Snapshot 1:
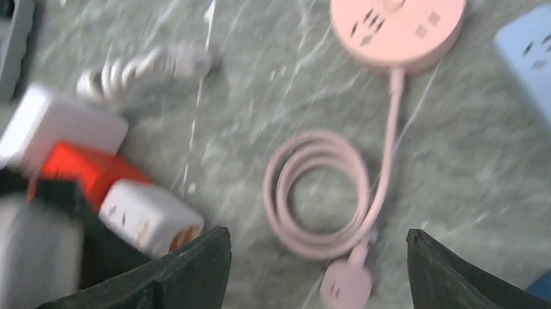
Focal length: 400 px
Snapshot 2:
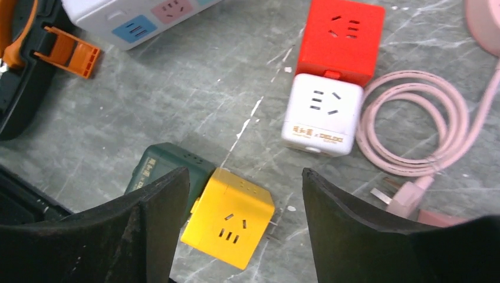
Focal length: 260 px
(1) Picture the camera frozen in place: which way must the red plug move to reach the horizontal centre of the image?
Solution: left
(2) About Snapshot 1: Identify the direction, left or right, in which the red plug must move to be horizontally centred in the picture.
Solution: right
